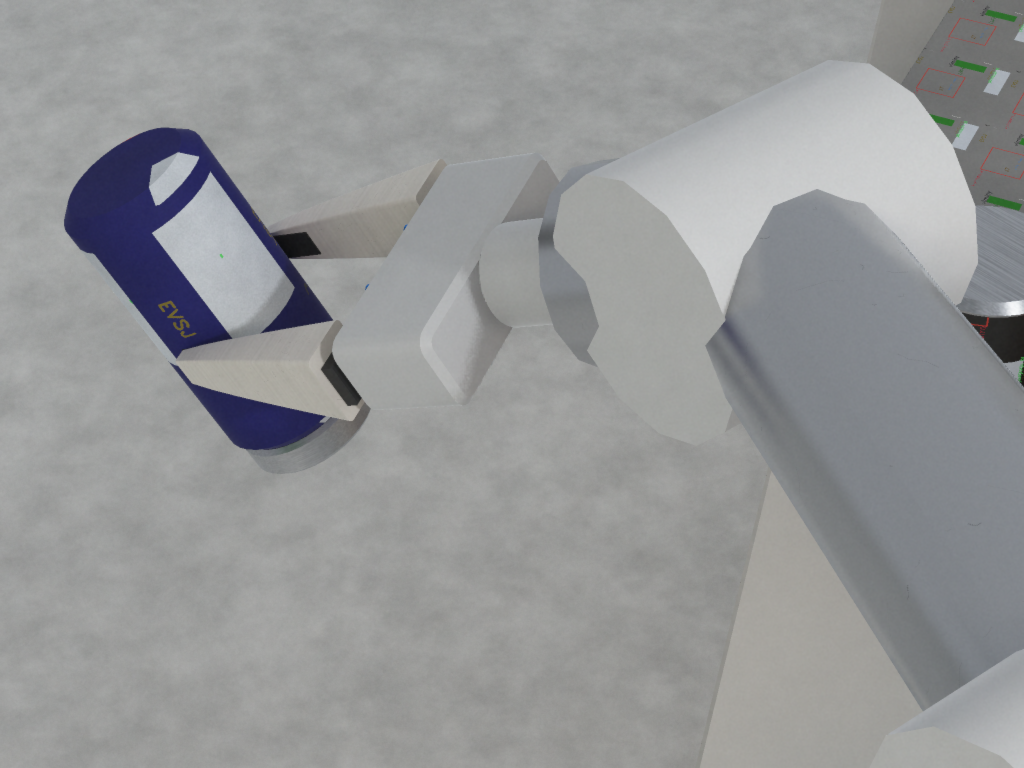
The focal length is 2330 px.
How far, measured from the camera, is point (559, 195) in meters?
0.831

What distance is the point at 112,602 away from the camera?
223.9cm

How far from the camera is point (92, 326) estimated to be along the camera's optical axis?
2.538 m

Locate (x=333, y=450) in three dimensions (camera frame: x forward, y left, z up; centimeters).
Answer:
(99.3, 7.6, -2.8)

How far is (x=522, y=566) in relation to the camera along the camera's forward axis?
2.261 metres

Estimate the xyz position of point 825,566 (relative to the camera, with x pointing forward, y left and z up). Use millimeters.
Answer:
(1026, -138, -80)

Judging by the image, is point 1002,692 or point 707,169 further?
point 707,169

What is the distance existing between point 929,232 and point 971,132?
397 mm

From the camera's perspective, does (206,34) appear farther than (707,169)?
Yes

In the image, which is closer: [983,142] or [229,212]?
[229,212]

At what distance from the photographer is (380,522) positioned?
90.92 inches

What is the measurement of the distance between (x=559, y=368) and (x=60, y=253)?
23.51 inches

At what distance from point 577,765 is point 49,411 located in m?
0.721

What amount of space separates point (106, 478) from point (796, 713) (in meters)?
1.496

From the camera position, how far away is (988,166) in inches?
45.04

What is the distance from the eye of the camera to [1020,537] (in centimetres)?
60.7

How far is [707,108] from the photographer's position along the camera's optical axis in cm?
280.5
